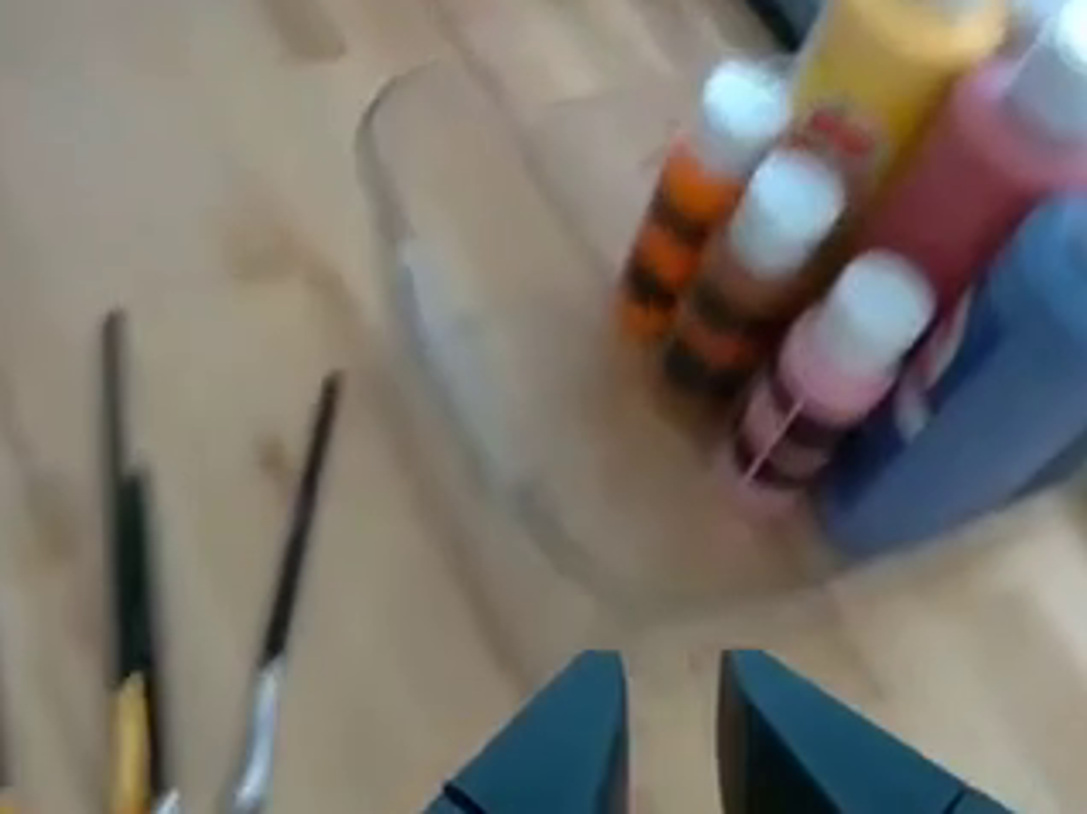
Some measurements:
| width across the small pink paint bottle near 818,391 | 3 cm. |
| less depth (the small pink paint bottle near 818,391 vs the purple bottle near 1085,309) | The purple bottle. |
